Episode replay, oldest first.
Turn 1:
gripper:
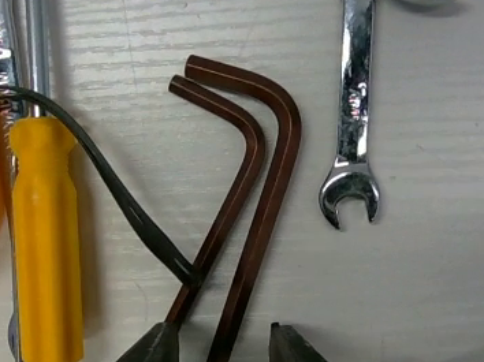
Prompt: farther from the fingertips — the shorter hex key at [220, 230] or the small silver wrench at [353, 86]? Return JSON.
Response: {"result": "small silver wrench"}

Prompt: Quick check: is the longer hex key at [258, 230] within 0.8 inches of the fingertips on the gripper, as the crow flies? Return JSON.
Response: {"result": false}

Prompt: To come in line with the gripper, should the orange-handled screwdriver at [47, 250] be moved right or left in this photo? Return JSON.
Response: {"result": "right"}

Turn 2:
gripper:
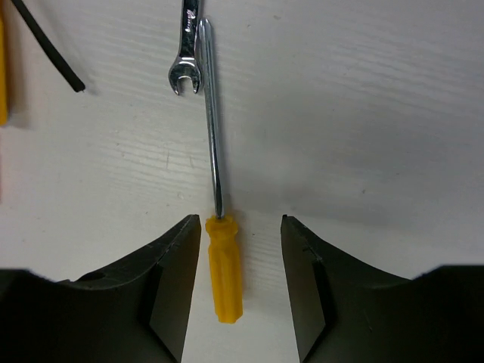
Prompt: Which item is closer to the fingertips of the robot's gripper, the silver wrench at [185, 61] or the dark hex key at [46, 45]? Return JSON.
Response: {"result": "silver wrench"}

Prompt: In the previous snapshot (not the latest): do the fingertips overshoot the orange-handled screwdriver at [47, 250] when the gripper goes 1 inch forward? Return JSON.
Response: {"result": true}

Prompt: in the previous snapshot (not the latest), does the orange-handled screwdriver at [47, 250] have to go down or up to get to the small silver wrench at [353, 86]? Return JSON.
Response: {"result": "up"}

